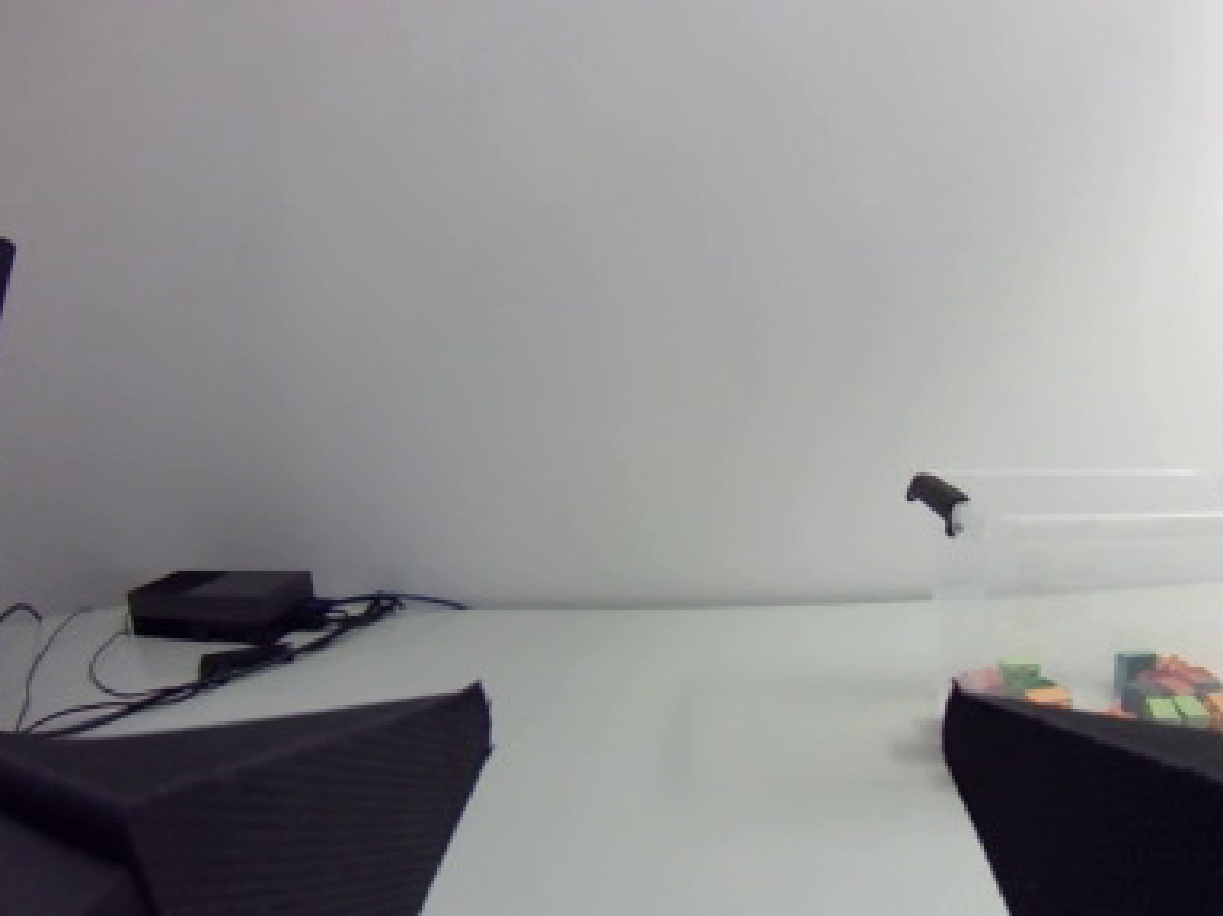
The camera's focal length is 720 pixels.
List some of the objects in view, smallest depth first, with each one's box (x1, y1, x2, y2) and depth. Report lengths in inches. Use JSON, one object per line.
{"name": "black box", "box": [128, 571, 313, 645], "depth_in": 26.7}
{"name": "black cable", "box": [19, 594, 415, 737], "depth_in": 29.9}

